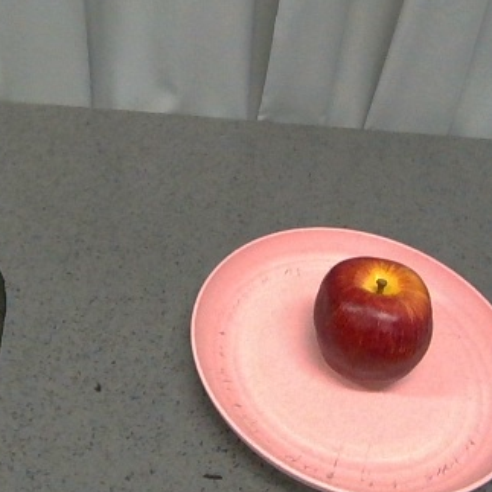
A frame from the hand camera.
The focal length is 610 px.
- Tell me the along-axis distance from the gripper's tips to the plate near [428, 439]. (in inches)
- 6.6 in.
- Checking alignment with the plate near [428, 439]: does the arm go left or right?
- Right.
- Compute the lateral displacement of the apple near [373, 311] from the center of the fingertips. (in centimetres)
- Right: 10.1 cm.
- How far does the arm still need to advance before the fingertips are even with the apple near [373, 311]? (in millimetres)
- 204 mm.
